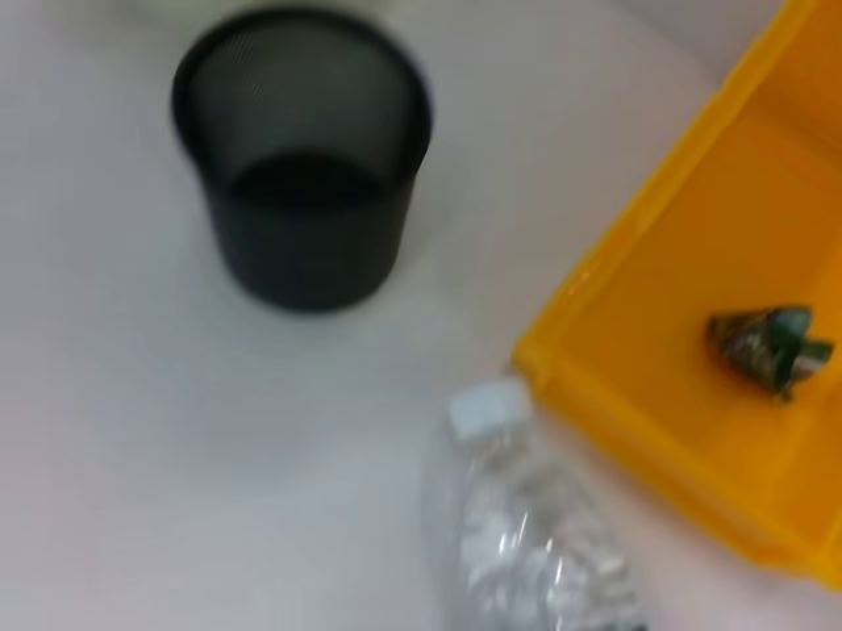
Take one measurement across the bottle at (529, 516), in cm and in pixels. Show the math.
Actual size ~ 6.7 cm
Opposite edges: (434, 543), (590, 500)
Apparent size = sqrt((590 - 434)**2 + (543 - 500)**2) = 162 px
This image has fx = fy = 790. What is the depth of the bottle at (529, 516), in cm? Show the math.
Depth = focal length * actual size / apparent size = 790 * 6.7 / 162 = 32.7 cm
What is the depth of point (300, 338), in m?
0.335
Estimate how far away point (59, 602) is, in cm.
29.0
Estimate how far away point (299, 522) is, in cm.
31.0
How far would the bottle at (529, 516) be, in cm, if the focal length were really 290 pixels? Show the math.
Depth = focal length * actual size / apparent size = 290 * 6.7 / 162 = 12.0 cm
